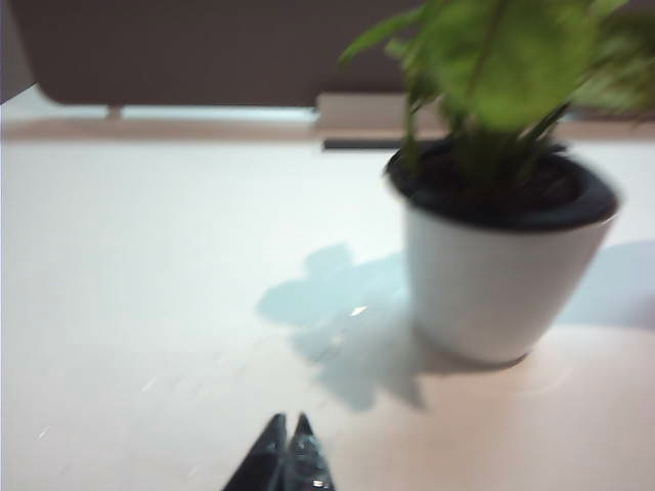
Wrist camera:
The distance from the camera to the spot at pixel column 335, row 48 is 69 centimetres.
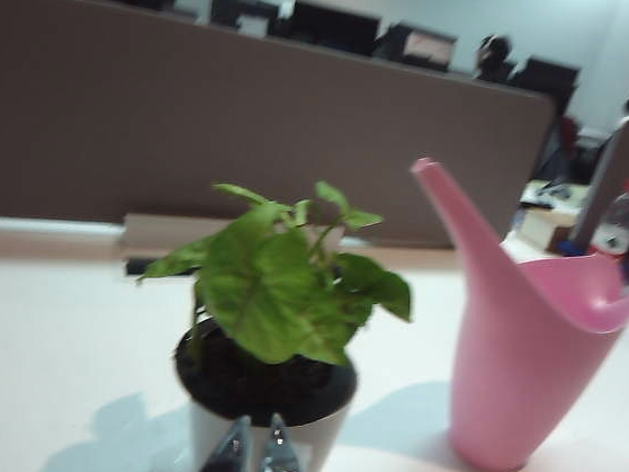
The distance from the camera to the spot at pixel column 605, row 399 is 68 centimetres.
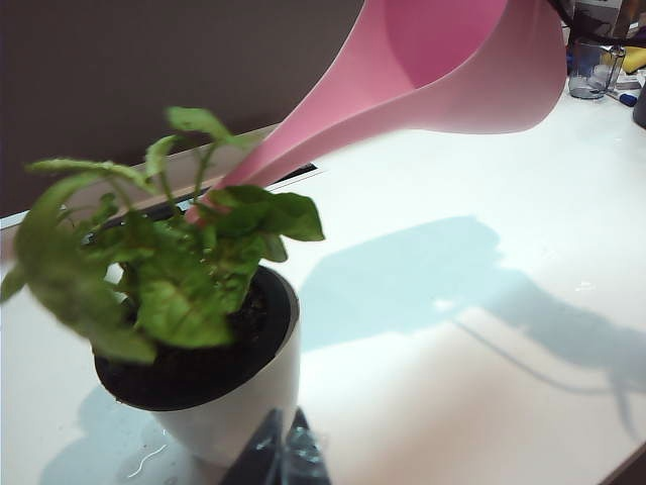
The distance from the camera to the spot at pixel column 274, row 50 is 75 centimetres.
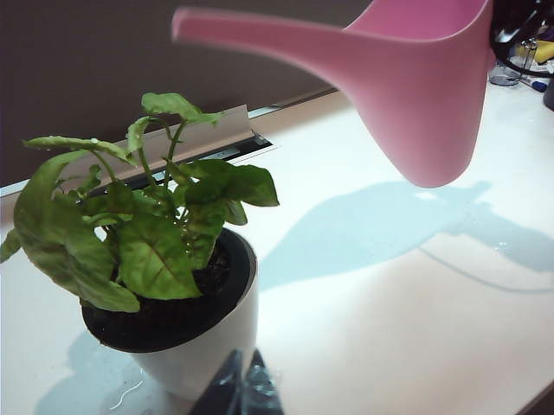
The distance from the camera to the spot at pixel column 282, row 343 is 41 centimetres.
